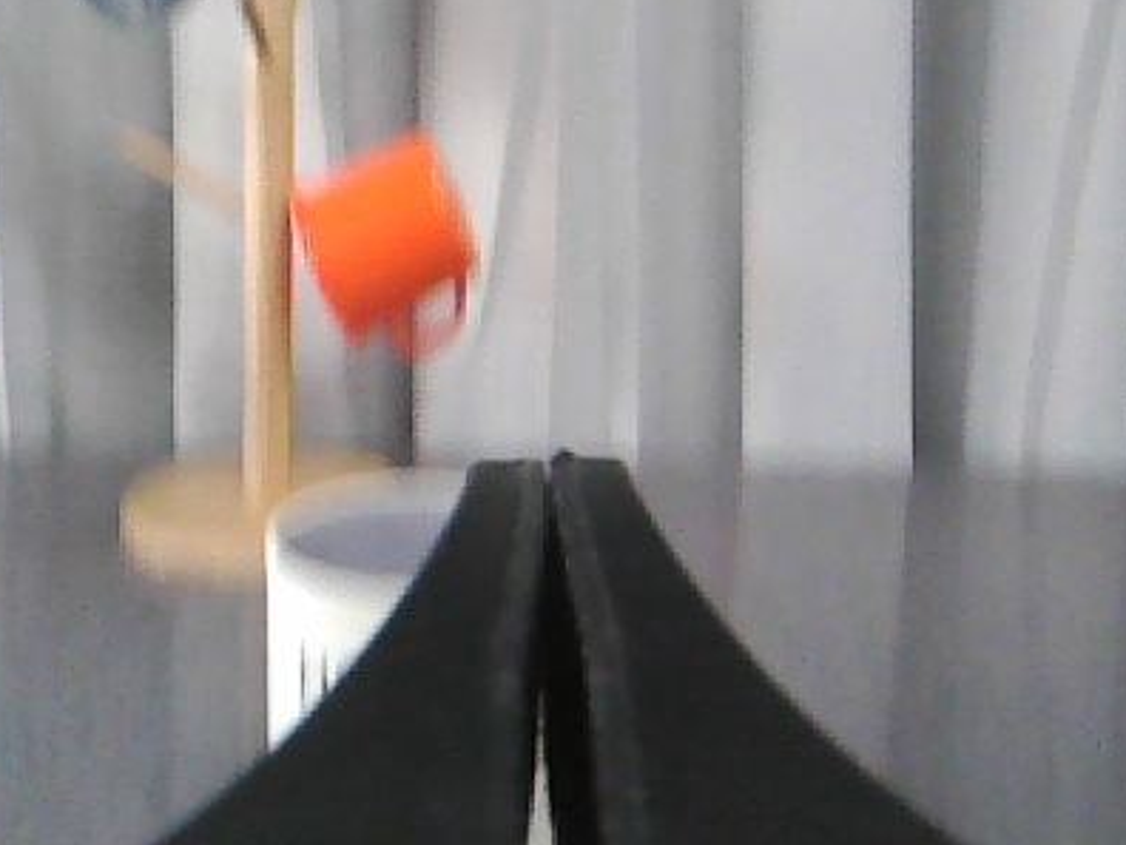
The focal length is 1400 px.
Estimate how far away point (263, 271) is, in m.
0.65
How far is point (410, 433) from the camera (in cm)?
79.8
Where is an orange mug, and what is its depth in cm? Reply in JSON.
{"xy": [385, 234], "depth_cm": 62.2}
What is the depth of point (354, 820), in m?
0.07
